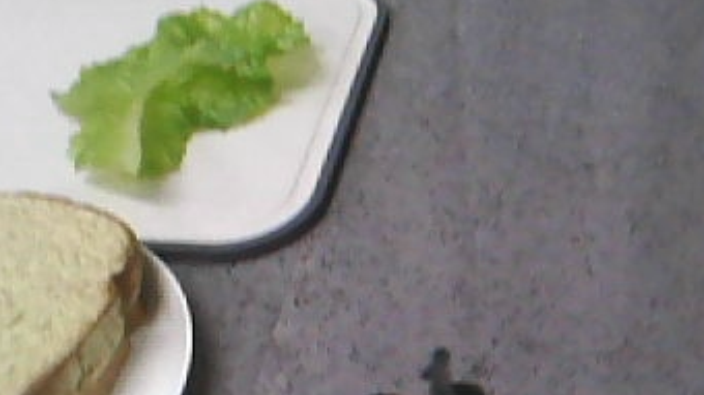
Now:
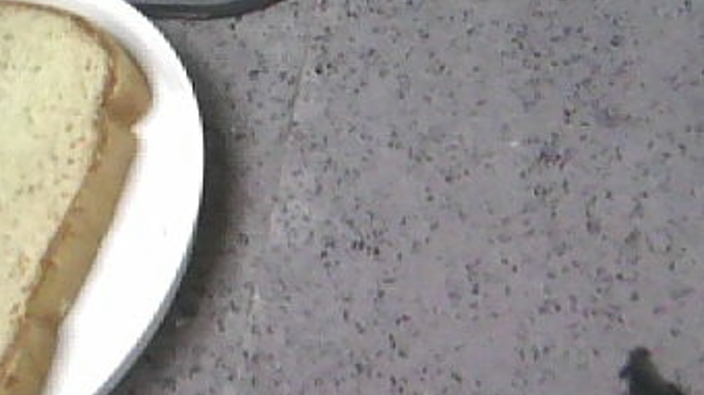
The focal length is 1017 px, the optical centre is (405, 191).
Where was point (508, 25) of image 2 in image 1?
[450, 278]
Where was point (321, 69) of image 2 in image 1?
[299, 302]
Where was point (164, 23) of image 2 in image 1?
[173, 265]
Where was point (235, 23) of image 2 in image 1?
[231, 268]
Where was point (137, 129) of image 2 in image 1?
[134, 335]
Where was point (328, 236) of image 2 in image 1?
out of view
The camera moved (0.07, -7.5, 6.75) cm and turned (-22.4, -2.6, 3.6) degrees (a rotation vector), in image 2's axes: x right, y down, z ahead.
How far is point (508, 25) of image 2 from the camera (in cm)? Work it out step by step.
In image 1: (450, 278)
Lens distortion: small
Without the rotation = (450, 278) rotated by (22.4, 2.6, -3.6) degrees = (493, -135)
Parallax in y = -135 - 25 = -160 px
Pixels from centre = -135 - 191 = -326 px
Depth = (focal length · move down - pixels from centre · move ahead) / parallax = (1017 · (-7.5) - (-326) · 6.75) / (-160) = (-7627.5 - (-2200.5)) / (-160) = -5427 / (-160) = 33.9 cm
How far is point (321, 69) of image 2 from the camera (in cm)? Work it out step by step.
In image 1: (299, 302)
Lens distortion: small
Without the rotation = (299, 302) rotated by (22.4, 2.6, -3.6) degrees = (338, -98)
Parallax in y = -98 - 69 = -167 px
Pixels from centre = -98 - 191 = -289 px
Depth = (focal length · move down - pixels from centre · move ahead) / parallax = (1017 · (-7.5) - (-289) · 6.75) / (-167) = (-7627.5 - (-1950.75)) / (-167) = -5676.75 / (-167) = 34.0 cm
